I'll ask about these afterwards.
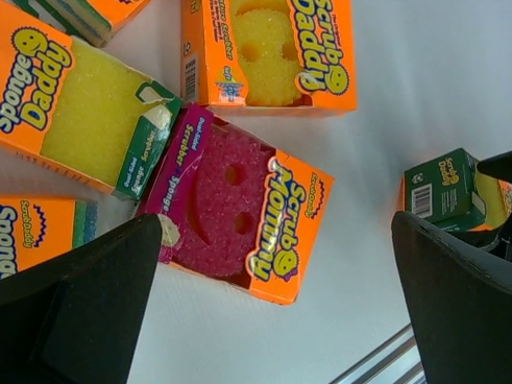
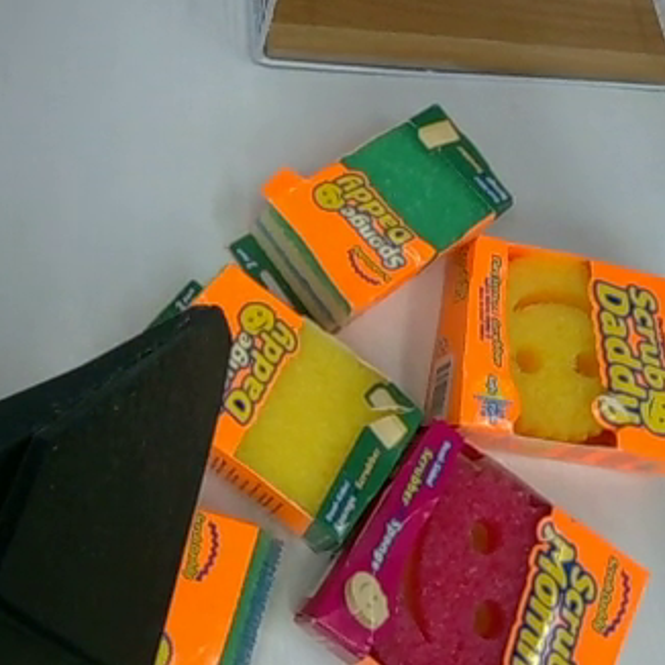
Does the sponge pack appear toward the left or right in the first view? left
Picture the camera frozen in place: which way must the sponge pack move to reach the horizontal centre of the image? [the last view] left
